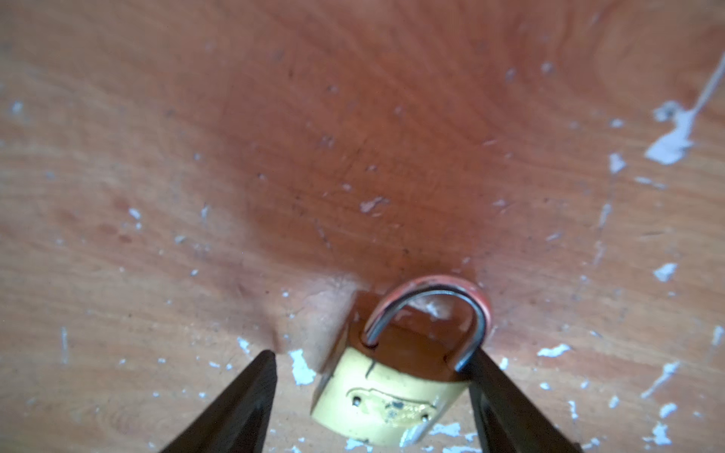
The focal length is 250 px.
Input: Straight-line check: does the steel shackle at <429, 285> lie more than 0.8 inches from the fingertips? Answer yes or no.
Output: Yes.
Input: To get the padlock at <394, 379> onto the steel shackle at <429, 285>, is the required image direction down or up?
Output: Up.
